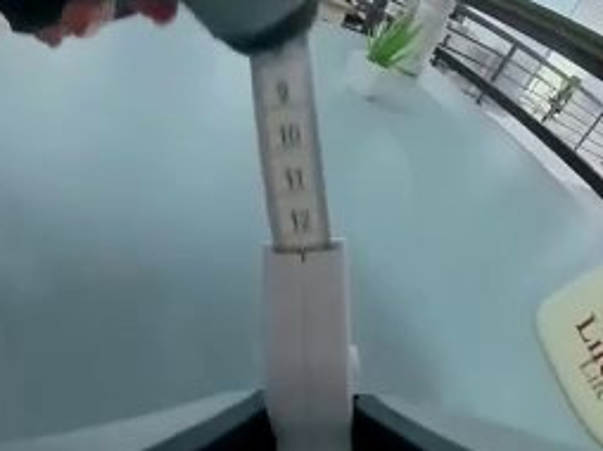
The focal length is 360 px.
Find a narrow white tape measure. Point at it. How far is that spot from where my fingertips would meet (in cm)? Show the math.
Where the fingertips would meet: at (298, 390), depth ≈ 10.7 cm
Narrow white tape measure: at (283, 74), depth ≈ 8.7 cm
Ahead = object depth − fingertip depth = 8.7 − 10.7 = -2.0 cm
Right of the fingertips ≈ -0.2 cm
Down from the fingertips ≈ -9.0 cm
Straight-line distance = √(ahead² + right² + down²) = √((-2.0)² + (-0.2)² + (-9.0)²) = 9.2 cm
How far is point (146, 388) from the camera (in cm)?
12.0
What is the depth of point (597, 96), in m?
3.97
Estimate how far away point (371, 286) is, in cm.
20.6
